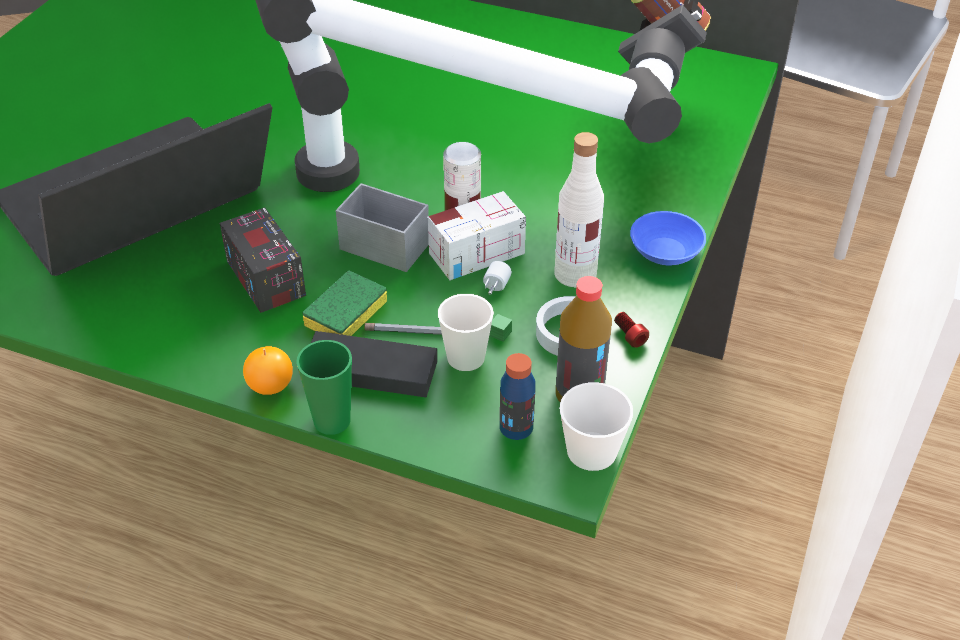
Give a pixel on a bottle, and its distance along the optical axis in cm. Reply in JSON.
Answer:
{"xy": [583, 338], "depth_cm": 140.1}

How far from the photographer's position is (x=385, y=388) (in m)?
1.508

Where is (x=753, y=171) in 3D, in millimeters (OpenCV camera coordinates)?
(517, -281, 2234)

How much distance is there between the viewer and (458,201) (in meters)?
1.686

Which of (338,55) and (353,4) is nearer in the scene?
(353,4)

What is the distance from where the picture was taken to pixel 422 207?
1.675 metres

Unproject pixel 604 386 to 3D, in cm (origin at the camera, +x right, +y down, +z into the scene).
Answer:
(14.9, 8.0, 141.8)

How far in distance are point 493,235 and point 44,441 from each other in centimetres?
124.7

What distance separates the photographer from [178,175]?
1.633 m

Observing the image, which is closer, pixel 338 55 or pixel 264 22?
pixel 264 22

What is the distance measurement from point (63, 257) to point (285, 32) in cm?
43.7

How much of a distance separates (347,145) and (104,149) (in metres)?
0.387

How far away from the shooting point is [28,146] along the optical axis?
1.887 meters

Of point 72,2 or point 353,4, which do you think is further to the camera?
point 72,2

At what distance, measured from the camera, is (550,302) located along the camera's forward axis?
5.241 feet

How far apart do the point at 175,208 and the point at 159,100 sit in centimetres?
35.6

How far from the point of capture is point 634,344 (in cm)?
155.9

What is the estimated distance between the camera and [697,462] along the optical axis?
2.383 metres

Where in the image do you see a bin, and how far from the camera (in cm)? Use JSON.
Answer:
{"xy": [380, 236], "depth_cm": 165.2}
